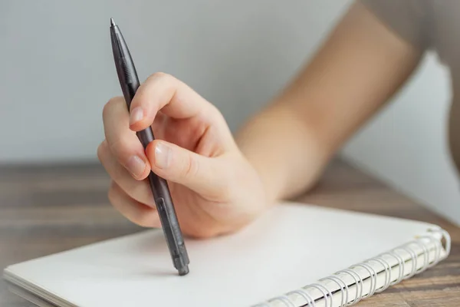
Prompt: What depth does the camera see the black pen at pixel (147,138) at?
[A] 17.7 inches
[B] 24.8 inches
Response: [A] 17.7 inches

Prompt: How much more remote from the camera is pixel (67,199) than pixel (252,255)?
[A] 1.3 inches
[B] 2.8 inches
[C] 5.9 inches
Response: [C] 5.9 inches

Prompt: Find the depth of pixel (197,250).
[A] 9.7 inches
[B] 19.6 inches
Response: [B] 19.6 inches

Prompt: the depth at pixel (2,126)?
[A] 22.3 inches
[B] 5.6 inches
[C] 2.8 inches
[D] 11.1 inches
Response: [A] 22.3 inches

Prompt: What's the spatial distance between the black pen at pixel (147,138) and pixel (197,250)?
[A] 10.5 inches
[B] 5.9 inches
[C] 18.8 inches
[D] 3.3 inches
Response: [D] 3.3 inches

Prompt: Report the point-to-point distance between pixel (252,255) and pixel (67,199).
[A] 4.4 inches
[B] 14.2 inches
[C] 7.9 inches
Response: [C] 7.9 inches

